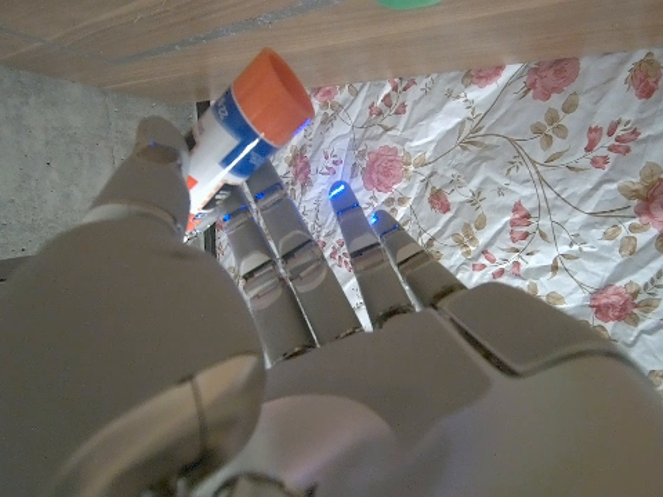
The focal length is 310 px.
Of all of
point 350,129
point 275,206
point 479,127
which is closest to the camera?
point 275,206

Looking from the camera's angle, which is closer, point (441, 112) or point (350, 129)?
point (441, 112)

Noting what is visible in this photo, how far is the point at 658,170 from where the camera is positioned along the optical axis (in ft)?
1.194

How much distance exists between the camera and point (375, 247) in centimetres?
12.6

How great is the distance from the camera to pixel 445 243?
1.710 ft

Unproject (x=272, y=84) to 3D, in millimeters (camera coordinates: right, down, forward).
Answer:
(-19, -48, 101)

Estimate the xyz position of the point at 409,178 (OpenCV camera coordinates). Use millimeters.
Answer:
(140, -114, 552)

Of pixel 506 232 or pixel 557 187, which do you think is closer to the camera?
pixel 557 187

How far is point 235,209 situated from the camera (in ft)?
0.445

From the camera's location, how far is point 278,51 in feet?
1.424

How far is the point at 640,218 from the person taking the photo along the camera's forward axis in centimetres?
37.5

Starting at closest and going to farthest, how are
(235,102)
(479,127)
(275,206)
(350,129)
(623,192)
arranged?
(235,102), (275,206), (623,192), (479,127), (350,129)

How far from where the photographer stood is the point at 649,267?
14.75 inches

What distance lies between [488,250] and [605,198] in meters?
0.153

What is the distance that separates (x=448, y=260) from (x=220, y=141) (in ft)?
1.562

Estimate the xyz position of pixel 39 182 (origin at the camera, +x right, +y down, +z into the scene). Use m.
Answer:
(-0.576, -0.118, 0.627)

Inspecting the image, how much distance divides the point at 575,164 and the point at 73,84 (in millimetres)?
912

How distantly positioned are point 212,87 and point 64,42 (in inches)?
9.36

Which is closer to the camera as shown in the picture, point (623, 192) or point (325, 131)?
point (623, 192)

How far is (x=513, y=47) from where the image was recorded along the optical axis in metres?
0.384

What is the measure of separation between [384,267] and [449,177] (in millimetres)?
444

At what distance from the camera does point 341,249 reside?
64.0cm

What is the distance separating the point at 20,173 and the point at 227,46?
50.1 centimetres
